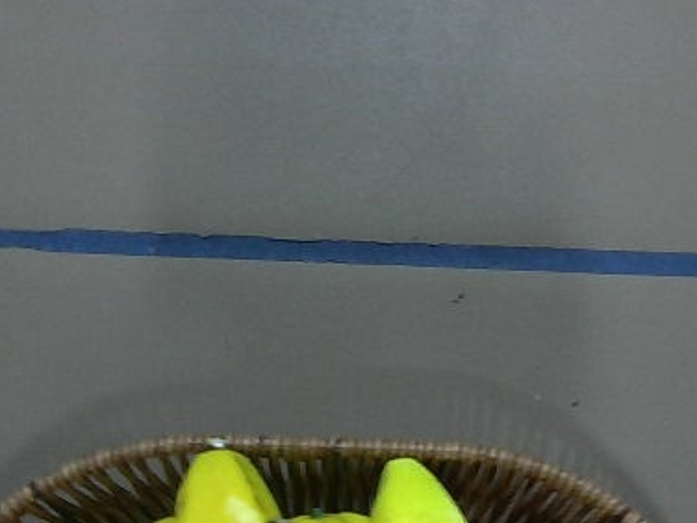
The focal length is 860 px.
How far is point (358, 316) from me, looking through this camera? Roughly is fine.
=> 36 cm
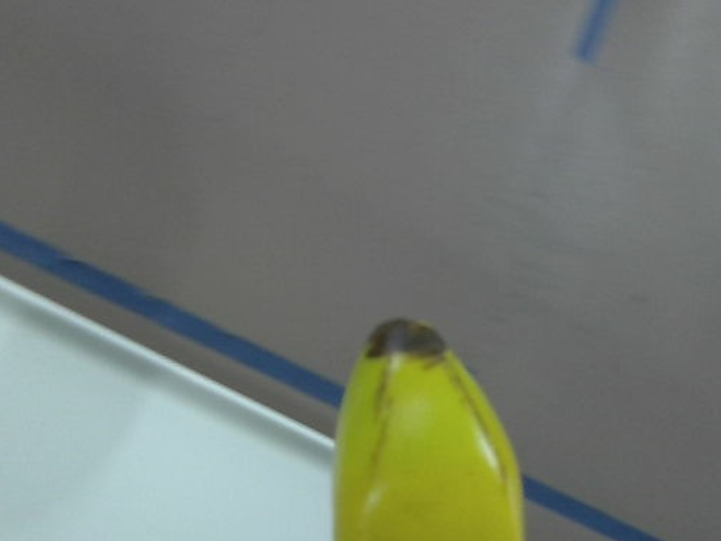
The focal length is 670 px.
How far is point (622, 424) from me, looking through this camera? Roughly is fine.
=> 33 cm
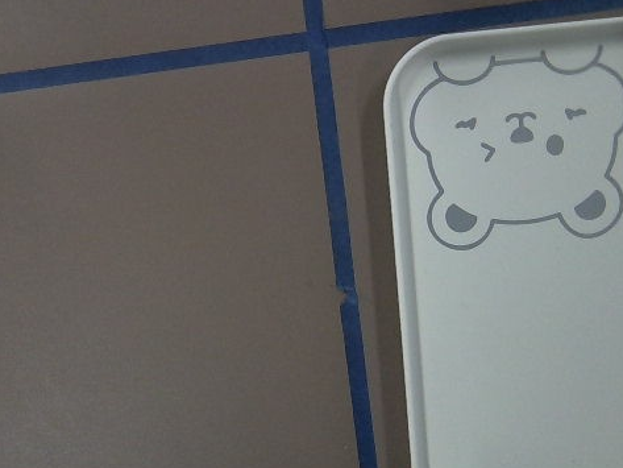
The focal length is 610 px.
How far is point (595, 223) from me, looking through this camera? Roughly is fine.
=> 33 cm
